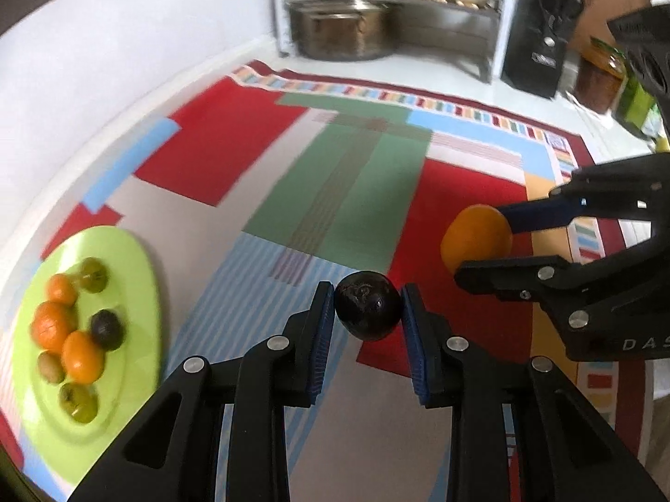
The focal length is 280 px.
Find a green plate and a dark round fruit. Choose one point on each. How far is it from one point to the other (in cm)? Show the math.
Green plate: pixel (127, 270), depth ≈ 14.7 cm
Dark round fruit: pixel (366, 300), depth ≈ 10.6 cm
Difference across the image ≈ 17.1 cm
Depth difference = 14.7 − 10.6 = 4.1 cm
Distance = √(difference across the image² + depth difference²) = √(17.1² + 4.1²) = 17.6 cm
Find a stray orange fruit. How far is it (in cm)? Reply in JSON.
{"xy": [479, 232], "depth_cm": 13.2}
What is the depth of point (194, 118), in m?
0.30
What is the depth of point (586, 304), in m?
0.07
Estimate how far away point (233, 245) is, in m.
0.18
